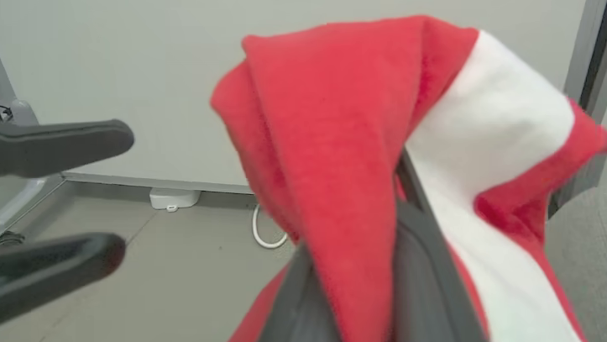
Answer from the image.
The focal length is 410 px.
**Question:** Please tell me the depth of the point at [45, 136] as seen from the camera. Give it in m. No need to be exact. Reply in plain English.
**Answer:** The point at [45, 136] has a depth from the camera of 0.12 meters.

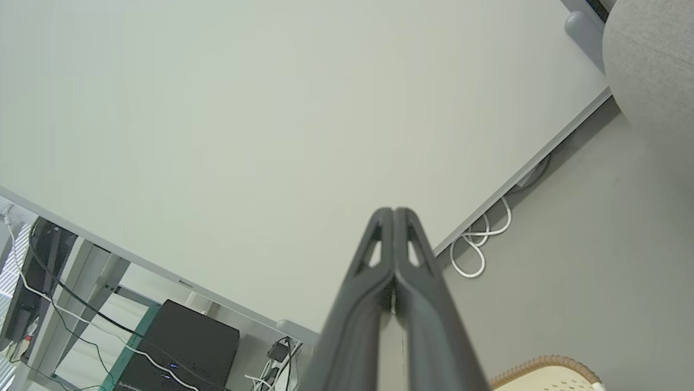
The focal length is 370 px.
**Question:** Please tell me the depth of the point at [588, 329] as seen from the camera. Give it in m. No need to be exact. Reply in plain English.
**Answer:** The point at [588, 329] has a depth from the camera of 0.52 meters.

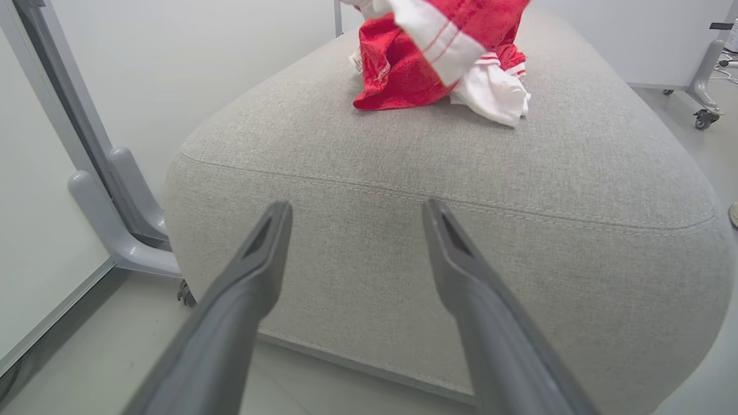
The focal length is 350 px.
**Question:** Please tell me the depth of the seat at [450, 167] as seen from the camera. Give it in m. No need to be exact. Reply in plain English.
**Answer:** The seat at [450, 167] has a depth from the camera of 0.28 meters.

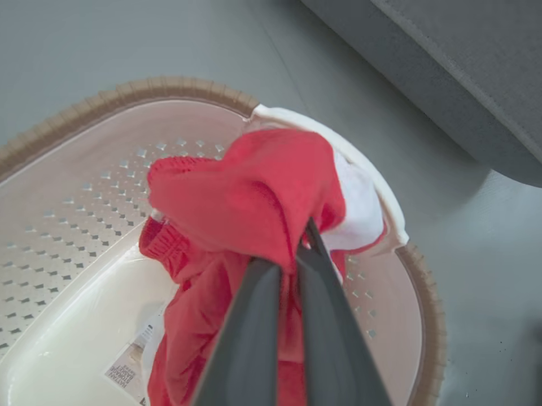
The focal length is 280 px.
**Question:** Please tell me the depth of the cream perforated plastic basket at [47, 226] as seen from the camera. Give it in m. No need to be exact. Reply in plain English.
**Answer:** The cream perforated plastic basket at [47, 226] has a depth from the camera of 0.18 meters.

